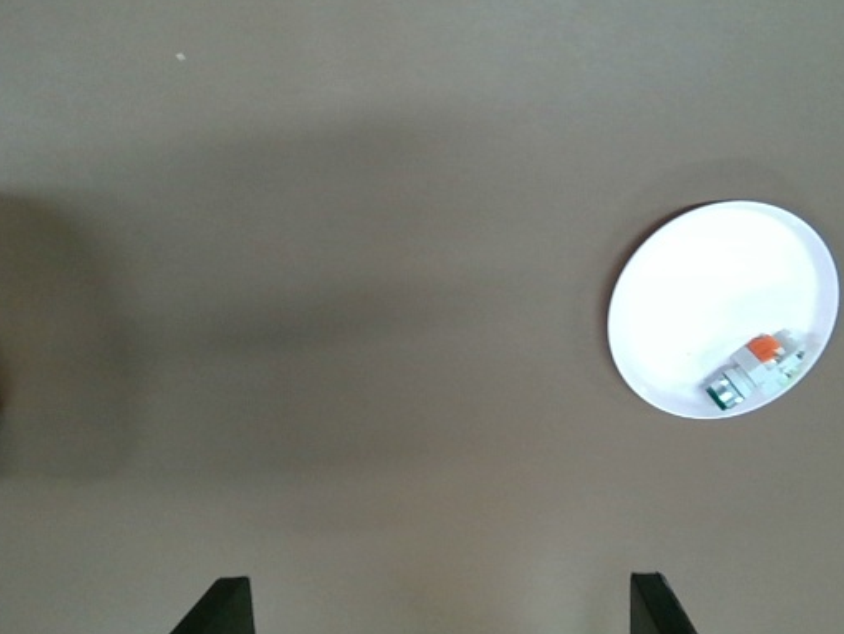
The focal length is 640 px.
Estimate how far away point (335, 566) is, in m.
0.62
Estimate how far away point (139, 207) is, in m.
0.48
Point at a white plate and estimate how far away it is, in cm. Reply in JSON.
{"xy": [732, 272], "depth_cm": 51.3}
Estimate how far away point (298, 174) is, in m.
0.48
